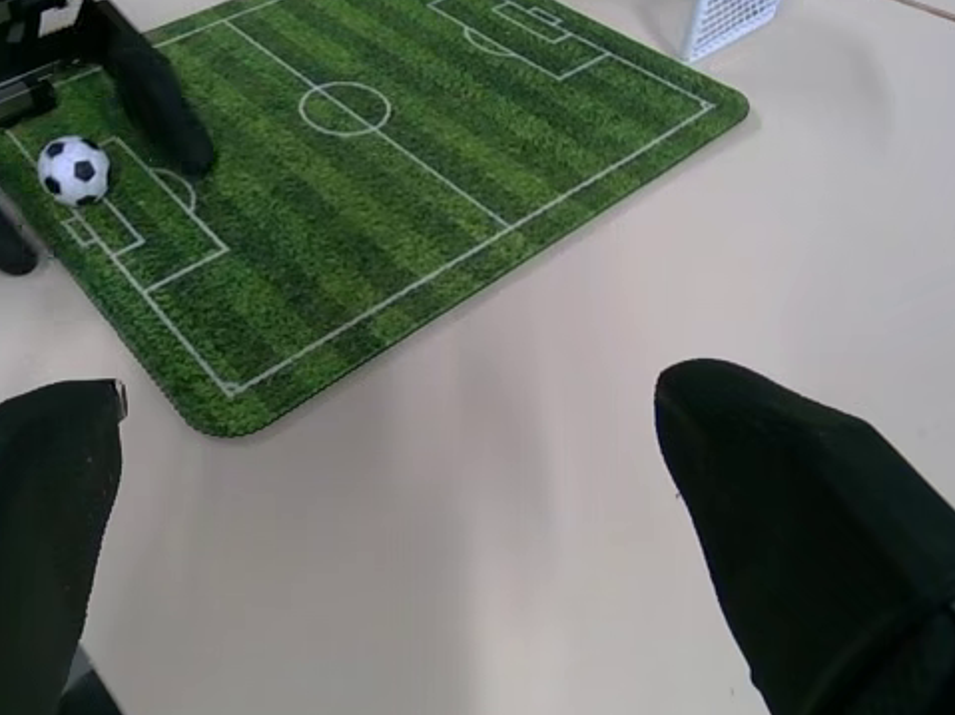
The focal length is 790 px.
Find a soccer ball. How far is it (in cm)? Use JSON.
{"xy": [74, 168], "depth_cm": 25.3}
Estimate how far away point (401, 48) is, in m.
0.320
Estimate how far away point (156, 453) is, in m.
0.200
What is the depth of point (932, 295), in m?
0.219
